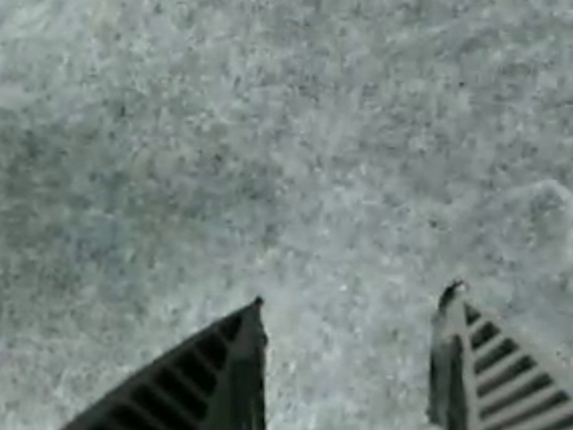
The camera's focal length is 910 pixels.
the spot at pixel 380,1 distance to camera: 17.0 cm
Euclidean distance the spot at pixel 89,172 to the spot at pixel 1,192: 1.8 cm
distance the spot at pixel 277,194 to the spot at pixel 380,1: 4.1 cm
